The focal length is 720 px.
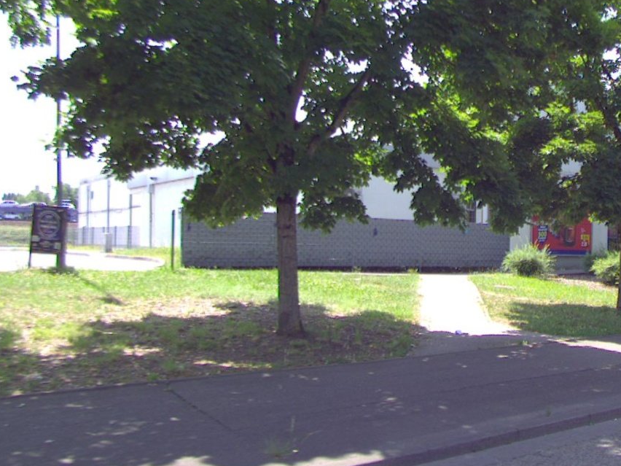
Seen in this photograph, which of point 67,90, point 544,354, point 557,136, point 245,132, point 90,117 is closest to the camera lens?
point 67,90

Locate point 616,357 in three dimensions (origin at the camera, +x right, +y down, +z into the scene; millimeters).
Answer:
(4048, 1594, 9069)

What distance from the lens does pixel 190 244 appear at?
19.1 m

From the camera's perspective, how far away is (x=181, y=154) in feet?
41.1

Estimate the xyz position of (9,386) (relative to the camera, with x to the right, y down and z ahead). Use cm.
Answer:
(-268, 135, 712)

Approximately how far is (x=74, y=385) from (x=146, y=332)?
3.08 m

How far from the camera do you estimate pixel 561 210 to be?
14.7m

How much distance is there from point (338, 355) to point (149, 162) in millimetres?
5459

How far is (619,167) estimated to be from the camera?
37.2ft

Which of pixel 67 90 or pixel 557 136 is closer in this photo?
pixel 67 90

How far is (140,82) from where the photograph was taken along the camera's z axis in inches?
317

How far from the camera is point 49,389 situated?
699 centimetres

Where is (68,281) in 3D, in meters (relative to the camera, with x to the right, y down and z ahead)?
(-4.13, 0.84, 13.56)

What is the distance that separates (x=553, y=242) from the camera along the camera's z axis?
25541mm

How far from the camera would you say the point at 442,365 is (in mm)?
8443

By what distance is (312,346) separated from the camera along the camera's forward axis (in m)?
9.48

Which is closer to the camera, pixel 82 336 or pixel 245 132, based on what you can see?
pixel 82 336

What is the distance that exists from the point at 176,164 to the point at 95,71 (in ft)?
14.7

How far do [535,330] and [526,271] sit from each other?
33.5 ft

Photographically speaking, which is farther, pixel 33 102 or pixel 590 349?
pixel 590 349

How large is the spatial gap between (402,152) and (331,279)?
576 centimetres

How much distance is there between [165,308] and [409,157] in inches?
182

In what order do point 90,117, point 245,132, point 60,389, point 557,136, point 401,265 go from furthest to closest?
point 401,265 > point 557,136 > point 245,132 > point 90,117 > point 60,389
